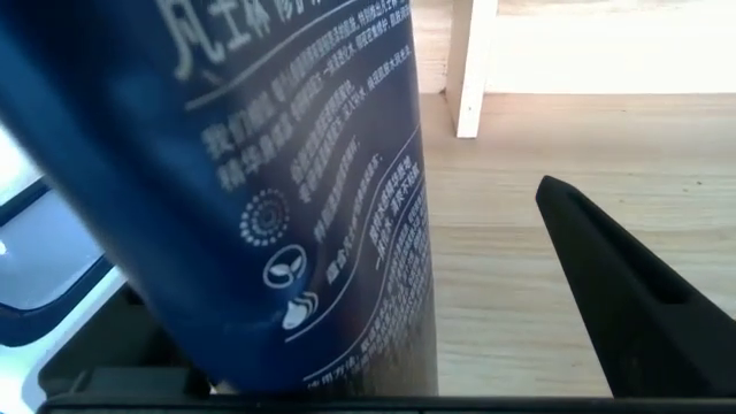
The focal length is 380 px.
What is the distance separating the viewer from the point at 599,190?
27.0cm

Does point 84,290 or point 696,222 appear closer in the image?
point 84,290

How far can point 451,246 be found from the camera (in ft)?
0.779

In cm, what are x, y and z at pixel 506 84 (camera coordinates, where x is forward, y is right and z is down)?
(38.4, 14.0, -12.4)

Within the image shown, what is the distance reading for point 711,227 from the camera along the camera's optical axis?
235 mm

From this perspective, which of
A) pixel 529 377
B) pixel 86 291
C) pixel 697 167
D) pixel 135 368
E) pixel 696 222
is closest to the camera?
pixel 135 368

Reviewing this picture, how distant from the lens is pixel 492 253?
0.759 feet

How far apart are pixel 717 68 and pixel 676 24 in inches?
2.67

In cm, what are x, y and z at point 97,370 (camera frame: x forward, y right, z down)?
(6.2, -4.5, 2.7)

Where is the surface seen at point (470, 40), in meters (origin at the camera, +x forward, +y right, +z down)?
(0.290, 0.079, -0.127)

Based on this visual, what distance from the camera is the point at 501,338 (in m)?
0.188

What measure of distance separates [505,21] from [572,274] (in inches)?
12.33

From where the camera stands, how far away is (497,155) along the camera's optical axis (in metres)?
0.313

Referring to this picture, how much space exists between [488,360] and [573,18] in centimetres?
31.1

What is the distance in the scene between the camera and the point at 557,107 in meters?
0.364

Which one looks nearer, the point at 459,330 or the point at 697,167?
the point at 459,330

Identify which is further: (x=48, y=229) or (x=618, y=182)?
(x=618, y=182)

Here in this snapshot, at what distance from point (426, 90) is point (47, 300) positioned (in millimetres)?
372

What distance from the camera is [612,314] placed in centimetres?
8.6

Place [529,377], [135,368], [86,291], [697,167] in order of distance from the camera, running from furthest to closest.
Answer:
[697,167]
[529,377]
[86,291]
[135,368]

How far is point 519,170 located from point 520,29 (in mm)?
145

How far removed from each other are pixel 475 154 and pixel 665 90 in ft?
0.718

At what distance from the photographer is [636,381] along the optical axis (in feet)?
0.257
